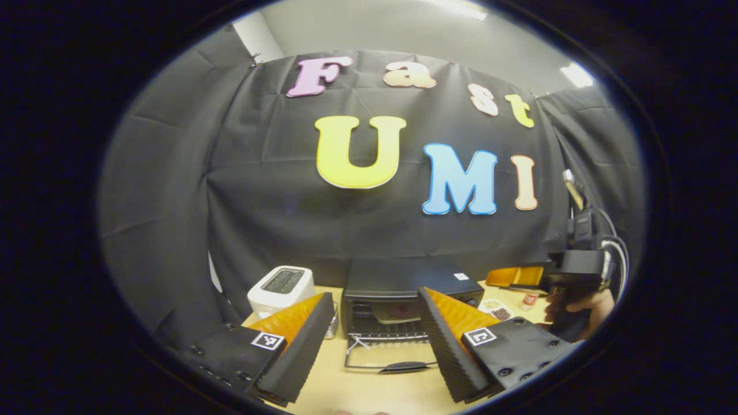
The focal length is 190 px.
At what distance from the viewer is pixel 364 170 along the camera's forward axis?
63.9 cm

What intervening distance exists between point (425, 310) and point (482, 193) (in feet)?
2.428

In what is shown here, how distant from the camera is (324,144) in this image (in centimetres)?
62.4

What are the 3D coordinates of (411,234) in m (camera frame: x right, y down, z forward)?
(0.163, 0.100, 0.685)

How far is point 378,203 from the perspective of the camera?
0.663 metres

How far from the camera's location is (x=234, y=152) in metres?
0.590

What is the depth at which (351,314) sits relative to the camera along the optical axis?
359 millimetres

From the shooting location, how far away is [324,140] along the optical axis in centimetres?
62.3

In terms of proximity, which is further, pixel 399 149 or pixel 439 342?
pixel 399 149

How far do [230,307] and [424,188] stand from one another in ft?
3.823

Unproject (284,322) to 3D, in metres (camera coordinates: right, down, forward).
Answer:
(-0.053, 0.080, 0.087)

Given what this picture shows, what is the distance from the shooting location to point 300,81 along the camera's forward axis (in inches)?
24.24

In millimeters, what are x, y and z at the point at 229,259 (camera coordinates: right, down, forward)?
(-643, 252, 639)

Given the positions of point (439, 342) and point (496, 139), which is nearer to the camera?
point (439, 342)

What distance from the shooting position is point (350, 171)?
25.06 inches

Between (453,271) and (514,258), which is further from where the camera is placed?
(514,258)

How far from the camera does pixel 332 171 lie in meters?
0.633

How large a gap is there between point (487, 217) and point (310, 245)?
2.468ft

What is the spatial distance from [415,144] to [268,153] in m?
0.577

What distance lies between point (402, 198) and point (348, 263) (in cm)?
34.9

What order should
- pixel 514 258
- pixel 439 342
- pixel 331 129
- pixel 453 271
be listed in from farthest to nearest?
pixel 514 258 > pixel 331 129 > pixel 453 271 > pixel 439 342

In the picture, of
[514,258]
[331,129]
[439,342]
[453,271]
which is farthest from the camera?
[514,258]

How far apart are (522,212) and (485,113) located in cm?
58.5
